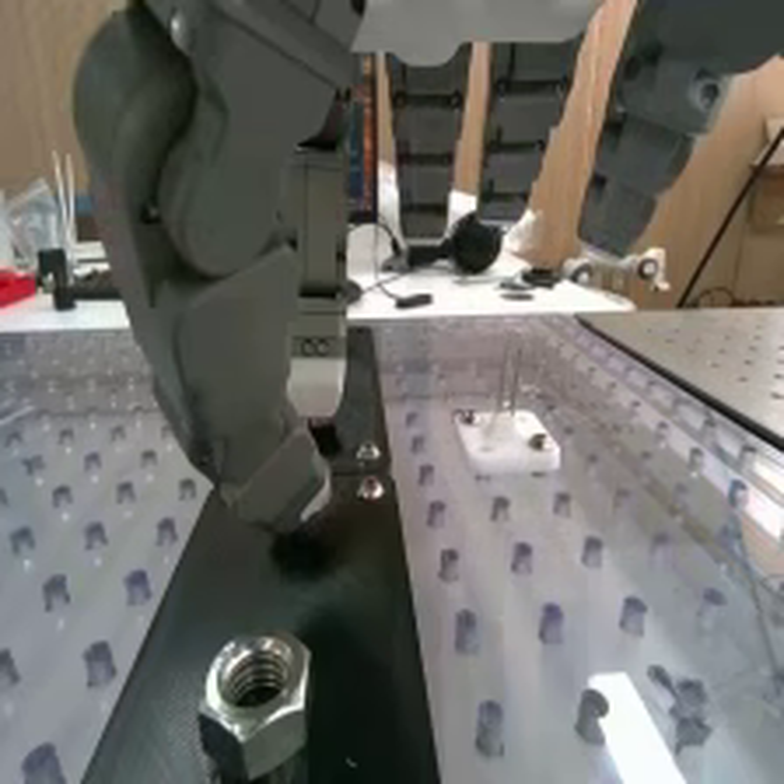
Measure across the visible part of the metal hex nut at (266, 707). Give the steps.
True span ≈ 1.8 cm
Opposite edges: (201, 707), (306, 707)
Span in pixels = 306 - 201 = 105 px
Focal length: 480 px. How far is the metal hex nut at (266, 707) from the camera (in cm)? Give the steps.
Depth = focal length * true span / span in pixels = 480 * 1.8 / 105 = 8.2 cm
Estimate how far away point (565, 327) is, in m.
0.394
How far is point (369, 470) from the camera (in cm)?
18.5
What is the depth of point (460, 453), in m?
0.215
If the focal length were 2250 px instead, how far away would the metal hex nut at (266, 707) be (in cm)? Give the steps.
Depth = focal length * true span / span in pixels = 2250 * 1.8 / 105 = 38.6 cm
